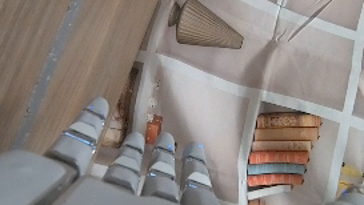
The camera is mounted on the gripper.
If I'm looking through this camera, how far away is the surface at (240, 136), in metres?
0.510
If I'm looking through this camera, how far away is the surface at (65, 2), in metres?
0.229
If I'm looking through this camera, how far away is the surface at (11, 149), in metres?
0.221
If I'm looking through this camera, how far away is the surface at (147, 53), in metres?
0.506
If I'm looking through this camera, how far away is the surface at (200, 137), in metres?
0.498
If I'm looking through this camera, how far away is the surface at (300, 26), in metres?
0.535
